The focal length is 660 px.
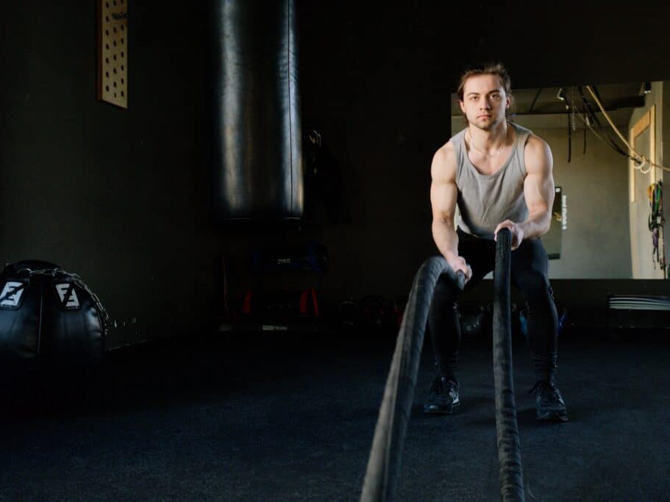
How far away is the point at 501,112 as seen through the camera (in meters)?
2.08

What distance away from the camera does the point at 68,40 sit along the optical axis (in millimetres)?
3339

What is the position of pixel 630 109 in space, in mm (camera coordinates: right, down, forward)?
(2101, -1003, 4714)

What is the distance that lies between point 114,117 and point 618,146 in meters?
3.55

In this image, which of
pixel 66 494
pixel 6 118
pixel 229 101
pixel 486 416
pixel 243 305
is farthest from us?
pixel 243 305

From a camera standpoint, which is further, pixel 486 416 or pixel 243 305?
pixel 243 305

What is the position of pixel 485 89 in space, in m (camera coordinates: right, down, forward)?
(0.46, -0.49, 2.02)

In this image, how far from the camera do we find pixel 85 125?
11.4 ft

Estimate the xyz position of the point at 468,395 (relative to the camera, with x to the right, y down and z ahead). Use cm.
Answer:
(52, 56, 259)

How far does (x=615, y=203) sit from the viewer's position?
17.1 ft

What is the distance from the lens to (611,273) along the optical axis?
15.5 ft

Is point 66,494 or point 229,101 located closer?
point 66,494

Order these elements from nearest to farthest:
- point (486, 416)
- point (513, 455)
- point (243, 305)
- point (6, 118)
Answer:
point (513, 455) → point (486, 416) → point (6, 118) → point (243, 305)

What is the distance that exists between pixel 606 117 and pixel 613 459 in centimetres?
354

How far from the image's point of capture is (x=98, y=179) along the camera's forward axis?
11.7 ft

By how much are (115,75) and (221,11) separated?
0.72 m

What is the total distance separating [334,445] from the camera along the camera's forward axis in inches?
75.8

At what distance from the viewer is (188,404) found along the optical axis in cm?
244

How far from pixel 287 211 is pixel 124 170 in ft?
3.28

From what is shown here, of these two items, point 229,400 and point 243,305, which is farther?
point 243,305

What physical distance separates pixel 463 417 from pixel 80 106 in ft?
8.14

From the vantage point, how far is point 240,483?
161cm

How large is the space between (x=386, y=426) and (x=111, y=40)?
335 cm
